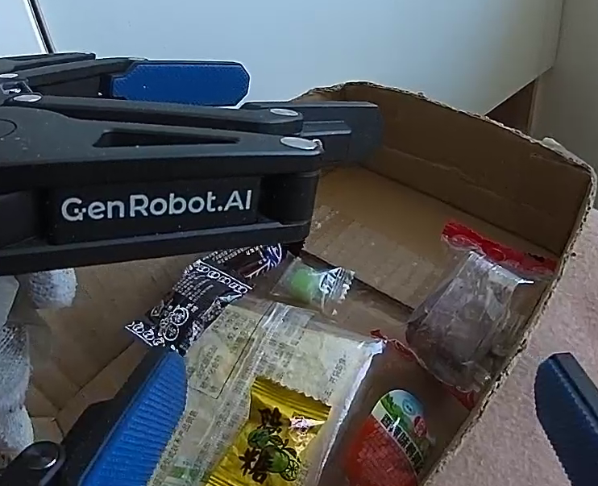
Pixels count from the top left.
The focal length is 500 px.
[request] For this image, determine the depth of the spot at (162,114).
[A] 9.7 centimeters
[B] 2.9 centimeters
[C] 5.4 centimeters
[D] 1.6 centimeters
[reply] [A]
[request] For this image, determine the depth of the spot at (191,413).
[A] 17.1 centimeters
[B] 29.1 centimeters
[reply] [A]
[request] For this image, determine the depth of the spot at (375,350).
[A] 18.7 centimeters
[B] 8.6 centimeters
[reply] [A]
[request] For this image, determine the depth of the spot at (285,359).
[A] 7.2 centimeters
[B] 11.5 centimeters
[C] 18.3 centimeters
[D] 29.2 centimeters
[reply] [C]
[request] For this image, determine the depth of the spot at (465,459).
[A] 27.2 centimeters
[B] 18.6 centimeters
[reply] [B]
